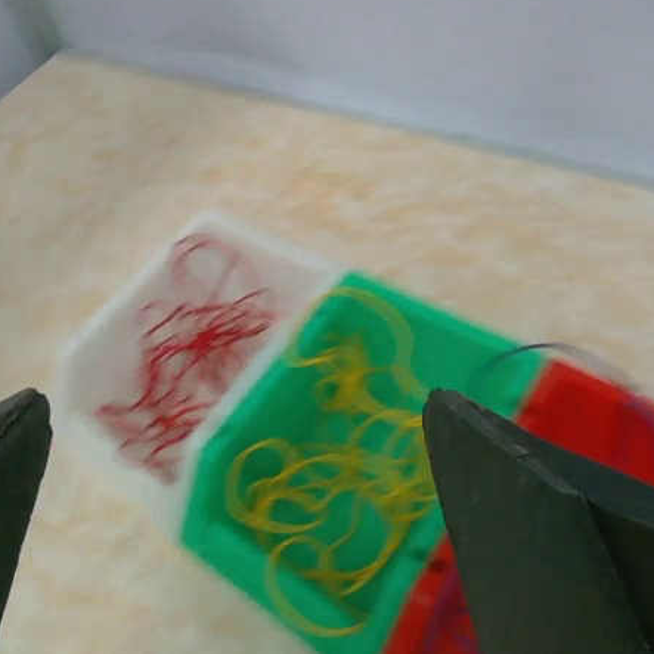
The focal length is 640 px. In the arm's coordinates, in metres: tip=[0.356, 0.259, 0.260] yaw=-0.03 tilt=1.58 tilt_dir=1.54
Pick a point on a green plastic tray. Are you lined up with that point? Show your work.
Green plastic tray: pixel (276, 411)
Where the gripper would land, going straight down: (322, 629)
Gap right in the image ≈ -0.017 m
Gap up in the image ≈ 0.108 m
Image right, in the arm's axes = (cos(yaw), sin(yaw)) = (cos(-0.03), sin(-0.03)) = (1.000, -0.030)
Image up, in the arm's axes = (-sin(yaw), cos(yaw)) = (0.030, 1.000)
Move = gap right × image right + gap up × image up = -0.017 × (1.000, -0.030) + 0.108 × (0.030, 1.000) = (-0.014, 0.109) m
Target = tip + move = (0.356, 0.259) + (-0.014, 0.109) = (0.342, 0.368) m
Length of the move = √((-0.014)² + 0.109²) = 0.110 m
Lined up (within 0.02 m)? 0.110 ≥ 0.02, so no
